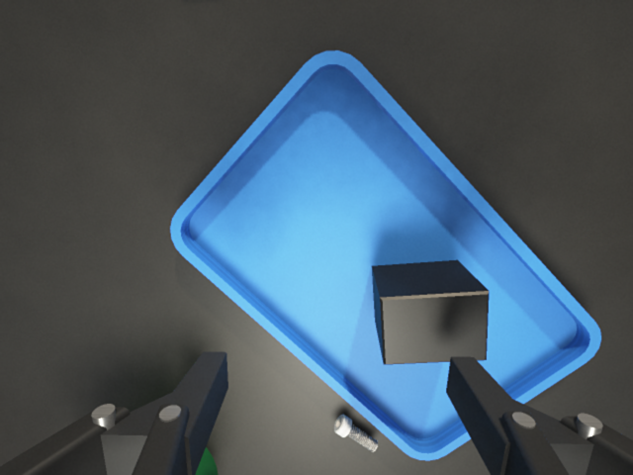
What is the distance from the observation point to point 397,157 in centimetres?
13.8

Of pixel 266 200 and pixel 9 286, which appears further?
pixel 9 286

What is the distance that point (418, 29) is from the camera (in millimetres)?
128

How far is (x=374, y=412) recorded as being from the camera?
16.5cm

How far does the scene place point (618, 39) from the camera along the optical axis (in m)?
0.125

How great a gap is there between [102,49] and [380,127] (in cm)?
11.7

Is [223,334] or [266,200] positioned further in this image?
[223,334]

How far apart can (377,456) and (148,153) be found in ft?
0.631

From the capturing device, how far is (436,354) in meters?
0.123

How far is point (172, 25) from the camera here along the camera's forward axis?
5.24 inches

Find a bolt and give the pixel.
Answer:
[355, 432]

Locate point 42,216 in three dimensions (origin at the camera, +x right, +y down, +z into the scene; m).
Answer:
(-0.129, -0.010, 0.159)

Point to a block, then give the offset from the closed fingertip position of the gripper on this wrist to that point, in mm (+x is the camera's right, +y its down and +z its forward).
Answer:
(429, 312), offset (33, -16, 12)

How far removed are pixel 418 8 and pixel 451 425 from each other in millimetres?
189

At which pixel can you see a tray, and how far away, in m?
(351,215), 0.146 m

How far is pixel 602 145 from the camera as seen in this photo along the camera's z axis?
135mm

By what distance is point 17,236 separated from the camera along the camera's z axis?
16.2 cm

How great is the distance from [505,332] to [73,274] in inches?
8.22

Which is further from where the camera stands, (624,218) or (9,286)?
(9,286)

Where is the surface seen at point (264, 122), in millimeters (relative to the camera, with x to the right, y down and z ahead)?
(-20, -44, 130)
